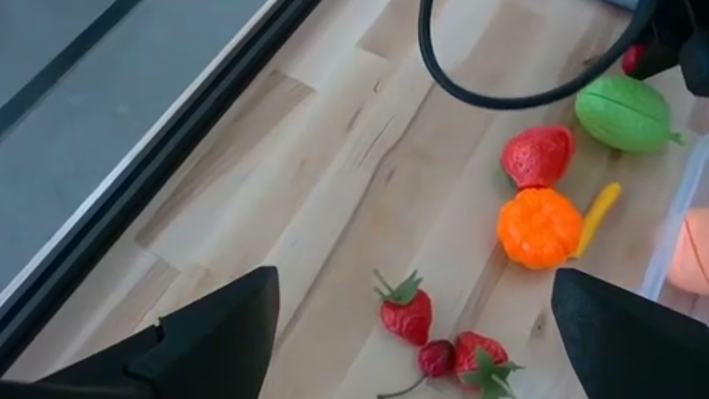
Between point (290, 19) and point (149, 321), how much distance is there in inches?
10.25

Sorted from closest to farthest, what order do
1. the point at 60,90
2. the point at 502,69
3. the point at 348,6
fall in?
1. the point at 502,69
2. the point at 348,6
3. the point at 60,90

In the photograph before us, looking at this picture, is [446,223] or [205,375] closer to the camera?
[205,375]

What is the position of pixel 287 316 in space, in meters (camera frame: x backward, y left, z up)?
(-0.303, 0.044, -0.077)

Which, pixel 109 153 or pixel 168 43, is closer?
pixel 109 153

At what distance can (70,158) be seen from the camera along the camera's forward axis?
135.3cm

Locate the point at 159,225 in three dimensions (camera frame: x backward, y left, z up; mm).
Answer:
(-334, 138, -18)

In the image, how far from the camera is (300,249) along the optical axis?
1.056ft

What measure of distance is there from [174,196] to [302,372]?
0.518 feet

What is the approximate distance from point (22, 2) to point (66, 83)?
422 mm

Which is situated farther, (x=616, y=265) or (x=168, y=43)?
(x=168, y=43)

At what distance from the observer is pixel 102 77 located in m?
1.47

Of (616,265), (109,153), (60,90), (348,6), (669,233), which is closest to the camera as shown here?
(669,233)

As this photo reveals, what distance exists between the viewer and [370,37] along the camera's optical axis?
0.40 m

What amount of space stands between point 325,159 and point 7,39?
1710 mm

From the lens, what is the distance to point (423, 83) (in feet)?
1.23

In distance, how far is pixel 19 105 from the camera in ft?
4.75

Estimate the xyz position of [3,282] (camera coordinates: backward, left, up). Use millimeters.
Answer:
(-1208, 891, -212)

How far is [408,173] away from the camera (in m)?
0.34

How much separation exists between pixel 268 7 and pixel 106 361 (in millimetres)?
385

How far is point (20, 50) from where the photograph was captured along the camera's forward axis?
5.037 feet

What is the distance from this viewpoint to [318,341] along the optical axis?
29.6cm

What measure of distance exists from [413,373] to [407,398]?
0.048 feet
